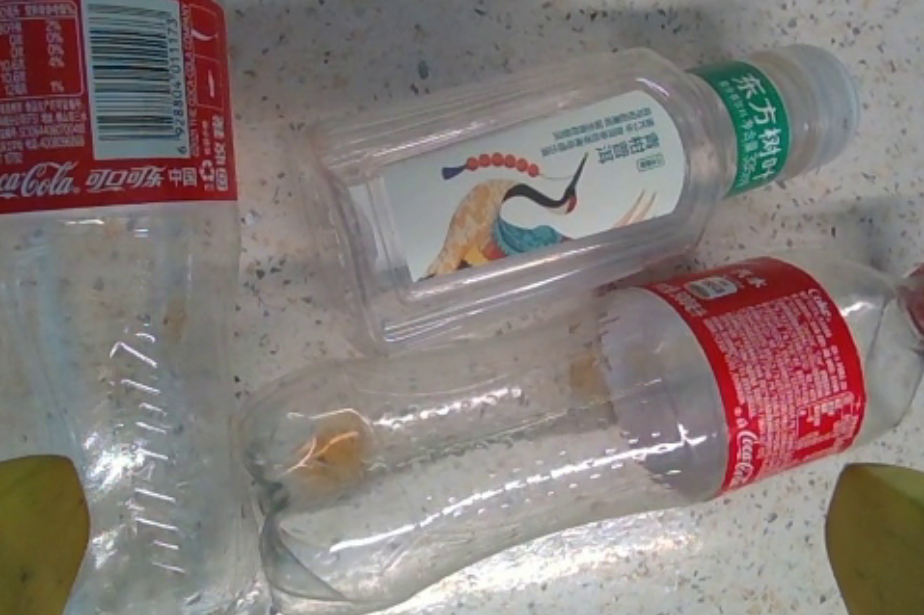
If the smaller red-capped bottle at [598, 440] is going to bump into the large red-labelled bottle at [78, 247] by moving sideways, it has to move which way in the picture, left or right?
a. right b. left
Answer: b
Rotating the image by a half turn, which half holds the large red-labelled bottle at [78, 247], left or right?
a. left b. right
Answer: b
